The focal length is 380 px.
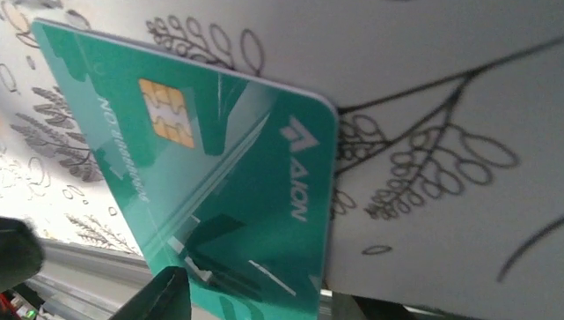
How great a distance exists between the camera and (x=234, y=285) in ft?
0.277

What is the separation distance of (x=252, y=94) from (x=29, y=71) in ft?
0.175

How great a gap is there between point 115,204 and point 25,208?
0.278ft

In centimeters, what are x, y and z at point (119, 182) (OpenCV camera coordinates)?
(-3.6, 0.5, 8.1)

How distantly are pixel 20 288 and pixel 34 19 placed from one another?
36.9cm

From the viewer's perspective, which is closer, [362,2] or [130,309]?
[362,2]

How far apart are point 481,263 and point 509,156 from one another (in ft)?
0.054

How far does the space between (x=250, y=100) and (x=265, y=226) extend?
0.024 metres

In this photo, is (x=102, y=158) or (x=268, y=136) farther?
(x=102, y=158)

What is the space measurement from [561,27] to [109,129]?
0.066m

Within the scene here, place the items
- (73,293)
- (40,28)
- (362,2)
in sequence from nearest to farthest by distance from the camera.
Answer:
(362,2) → (40,28) → (73,293)

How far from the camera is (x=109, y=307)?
0.182m

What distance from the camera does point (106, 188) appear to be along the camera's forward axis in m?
0.089

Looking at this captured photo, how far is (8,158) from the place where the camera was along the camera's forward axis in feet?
0.379

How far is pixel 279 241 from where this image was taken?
0.063 m

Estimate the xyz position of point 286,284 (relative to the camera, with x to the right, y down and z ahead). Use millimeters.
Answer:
(1, 23, 71)

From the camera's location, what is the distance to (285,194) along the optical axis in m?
0.054

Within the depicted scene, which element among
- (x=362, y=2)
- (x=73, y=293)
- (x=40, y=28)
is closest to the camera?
(x=362, y=2)

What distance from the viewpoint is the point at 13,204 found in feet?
0.510

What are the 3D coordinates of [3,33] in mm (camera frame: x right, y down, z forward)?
(-51, -23, 65)

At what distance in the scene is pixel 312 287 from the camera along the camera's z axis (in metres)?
0.067

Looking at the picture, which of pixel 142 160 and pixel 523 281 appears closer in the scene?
pixel 523 281

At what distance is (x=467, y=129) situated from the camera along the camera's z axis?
0.036 meters
